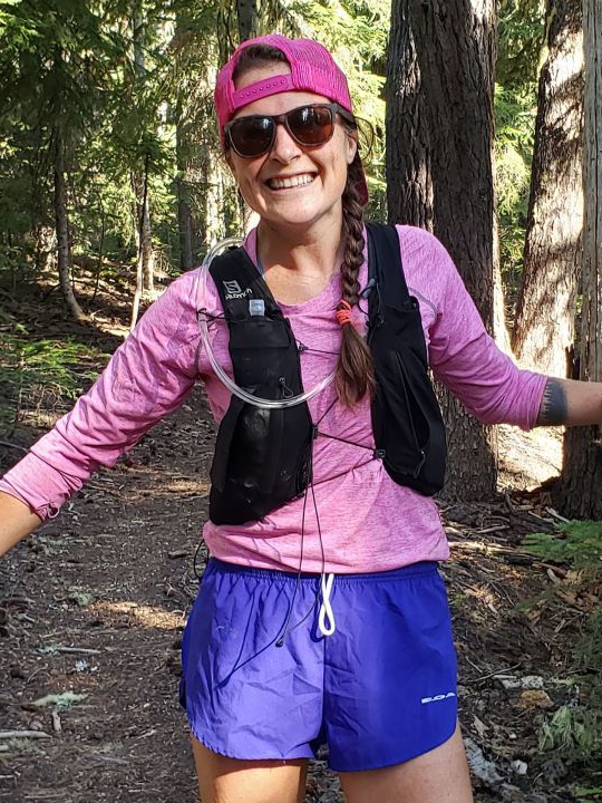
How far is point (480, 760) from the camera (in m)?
4.508
